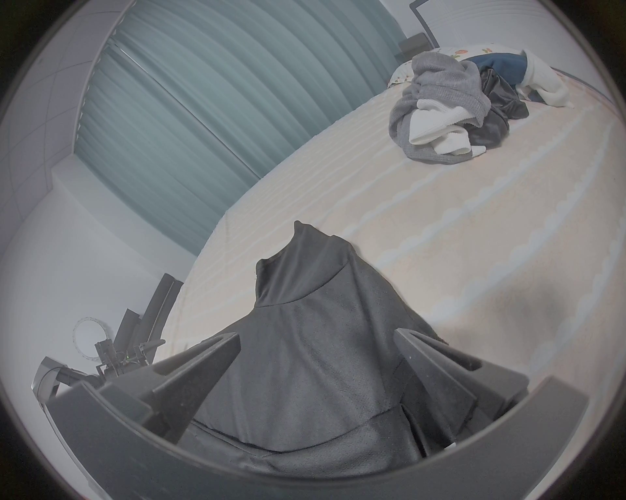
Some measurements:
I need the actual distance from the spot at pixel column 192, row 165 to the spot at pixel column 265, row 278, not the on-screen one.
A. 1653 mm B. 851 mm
A
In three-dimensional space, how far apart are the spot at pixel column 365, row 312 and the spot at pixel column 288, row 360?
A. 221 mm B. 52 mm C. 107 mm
C
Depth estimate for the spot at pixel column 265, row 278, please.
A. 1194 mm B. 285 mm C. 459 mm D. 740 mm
B
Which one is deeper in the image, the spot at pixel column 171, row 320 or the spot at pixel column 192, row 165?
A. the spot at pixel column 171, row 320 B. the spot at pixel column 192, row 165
B
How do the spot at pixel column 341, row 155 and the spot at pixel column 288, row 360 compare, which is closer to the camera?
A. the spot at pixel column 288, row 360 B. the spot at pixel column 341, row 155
A
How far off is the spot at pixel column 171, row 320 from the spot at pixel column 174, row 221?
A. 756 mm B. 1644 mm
B
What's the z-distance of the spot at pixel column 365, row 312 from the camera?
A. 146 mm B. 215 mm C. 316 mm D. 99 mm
A
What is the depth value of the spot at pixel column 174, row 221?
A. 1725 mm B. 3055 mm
A
